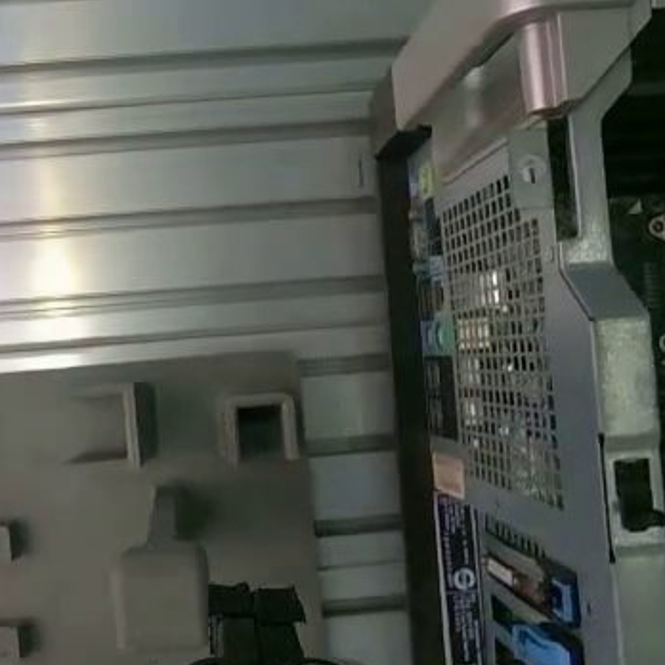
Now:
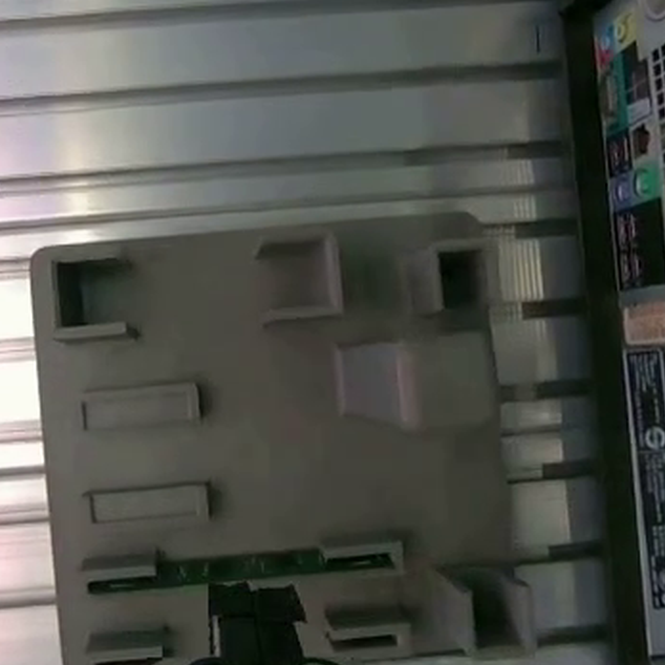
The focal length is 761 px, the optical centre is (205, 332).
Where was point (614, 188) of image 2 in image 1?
[425, 331]
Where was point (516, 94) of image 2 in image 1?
[340, 228]
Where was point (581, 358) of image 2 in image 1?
[396, 494]
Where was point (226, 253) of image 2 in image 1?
[45, 393]
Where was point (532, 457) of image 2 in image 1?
[348, 590]
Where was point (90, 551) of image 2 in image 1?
out of view
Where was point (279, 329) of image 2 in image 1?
[97, 469]
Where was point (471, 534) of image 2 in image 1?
out of view
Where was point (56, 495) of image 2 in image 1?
out of view
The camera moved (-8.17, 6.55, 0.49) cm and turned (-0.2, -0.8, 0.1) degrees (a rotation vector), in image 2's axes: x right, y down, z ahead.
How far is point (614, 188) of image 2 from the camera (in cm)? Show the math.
In image 1: (425, 331)
Lens distortion: small
Without the rotation = (425, 331) rotated by (0.2, 0.8, -0.1) degrees = (437, 328)
Shift in x = 437 - 614 = -177 px
Pixels from centre = 437 - 205 = 232 px
Depth = (focal length × move right - pixels from centre × move ahead) / shift = (761 × (-8.17) - 232 × 0.49) / (-177) = (-6217.37 - 113.68) / (-177) = -6331.05 / (-177) = 35.8 cm
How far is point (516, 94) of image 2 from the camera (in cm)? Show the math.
In image 1: (340, 228)
Lens distortion: small
Without the rotation = (340, 228) rotated by (0.2, 0.8, -0.1) degrees = (351, 225)
Shift in x = 351 - 516 = -165 px
Pixels from centre = 351 - 205 = 146 px
Depth = (focal length × move right - pixels from centre × move ahead) / shift = (761 × (-8.17) - 146 × 0.49) / (-165) = (-6217.37 - 71.54) / (-165) = -6288.91 / (-165) = 38.1 cm
